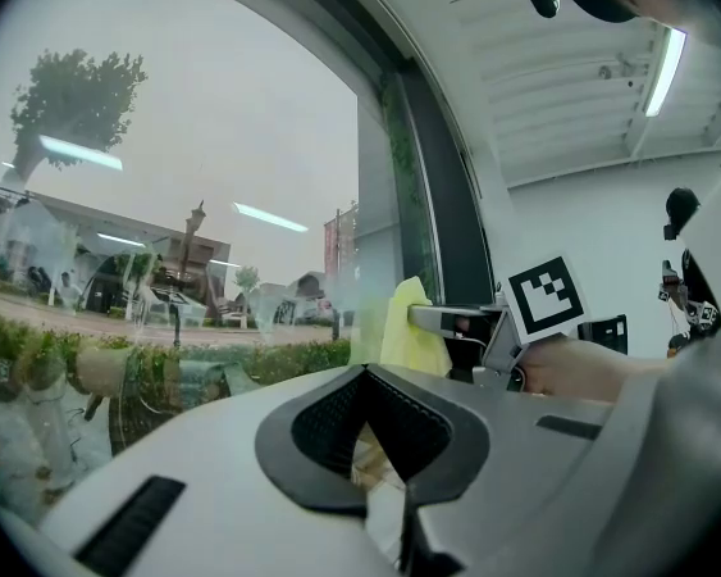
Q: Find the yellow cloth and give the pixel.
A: [409, 332]
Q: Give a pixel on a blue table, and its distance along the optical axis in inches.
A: Blue table not found
